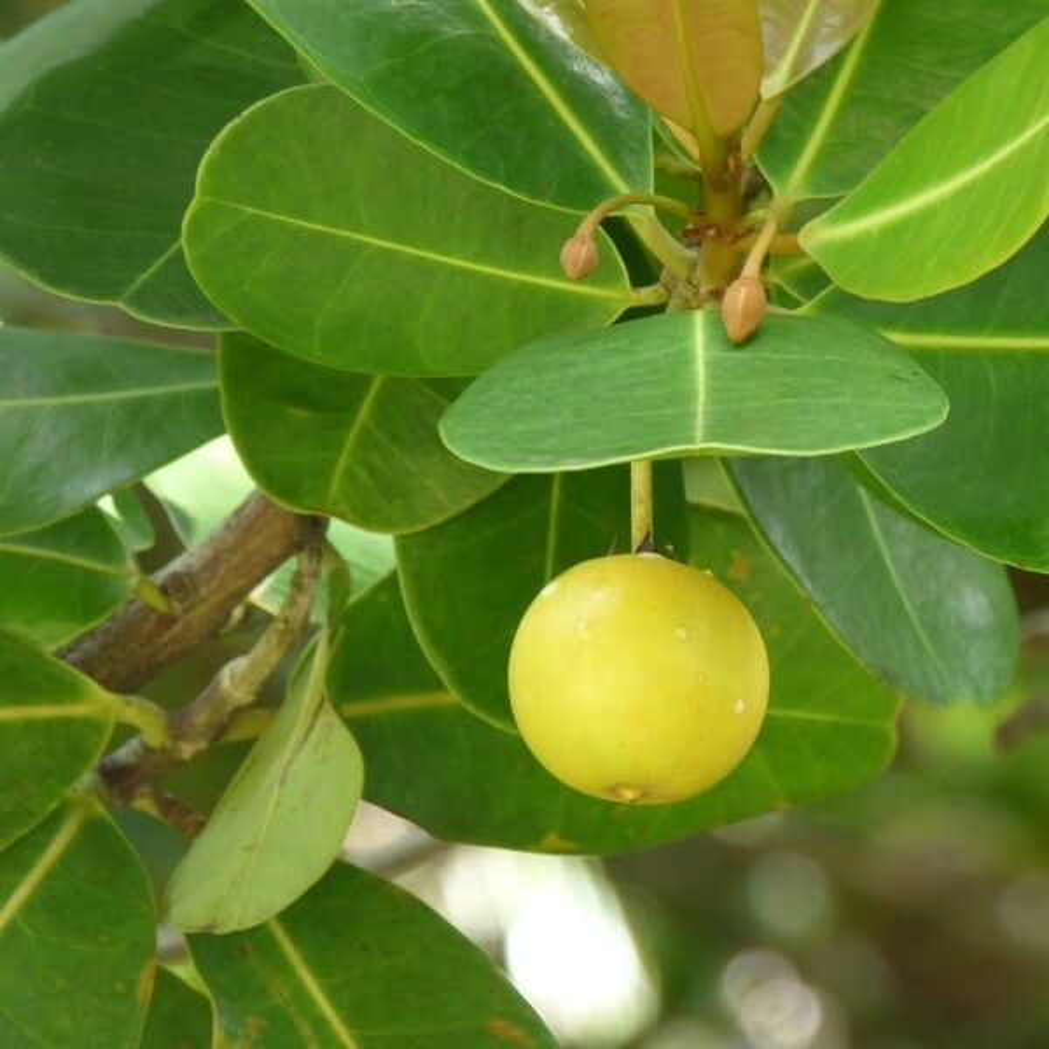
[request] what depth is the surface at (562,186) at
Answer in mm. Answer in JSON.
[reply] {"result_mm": 491}
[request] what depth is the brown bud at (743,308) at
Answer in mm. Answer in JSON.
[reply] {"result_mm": 438}
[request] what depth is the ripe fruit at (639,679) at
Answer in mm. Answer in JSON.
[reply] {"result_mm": 447}
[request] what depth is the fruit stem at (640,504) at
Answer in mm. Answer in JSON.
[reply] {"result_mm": 486}
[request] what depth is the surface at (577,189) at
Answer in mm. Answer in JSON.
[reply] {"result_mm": 492}
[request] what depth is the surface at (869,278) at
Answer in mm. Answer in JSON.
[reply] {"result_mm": 457}
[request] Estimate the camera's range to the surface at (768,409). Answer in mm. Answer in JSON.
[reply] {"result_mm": 409}
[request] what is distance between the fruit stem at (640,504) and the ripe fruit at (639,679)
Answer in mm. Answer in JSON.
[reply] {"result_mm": 46}
